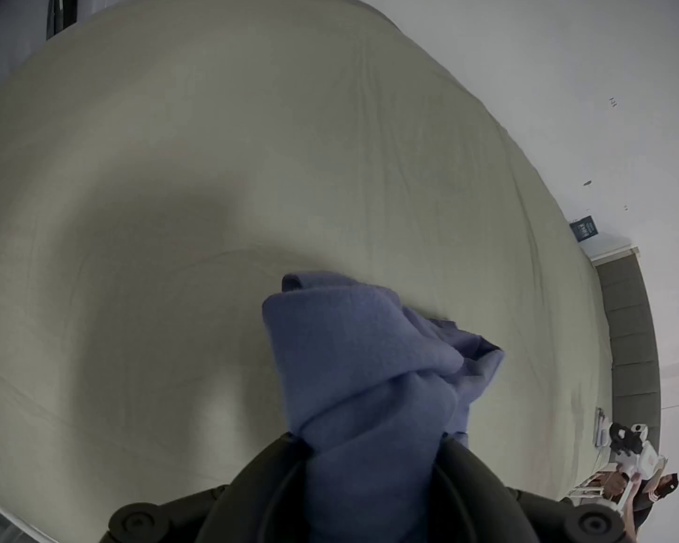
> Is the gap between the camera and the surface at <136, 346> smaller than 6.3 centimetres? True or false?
False
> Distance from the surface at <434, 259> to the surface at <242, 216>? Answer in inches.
As the crow flies, the surface at <242, 216> to the surface at <434, 259> is 7.4 inches.
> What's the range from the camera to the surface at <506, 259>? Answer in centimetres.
The depth of the surface at <506, 259> is 36.2 centimetres.
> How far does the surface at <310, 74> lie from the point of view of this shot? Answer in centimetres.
The depth of the surface at <310, 74> is 26.5 centimetres.
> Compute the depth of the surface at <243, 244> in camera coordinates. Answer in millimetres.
Looking through the camera, the surface at <243, 244> is about 169 millimetres away.
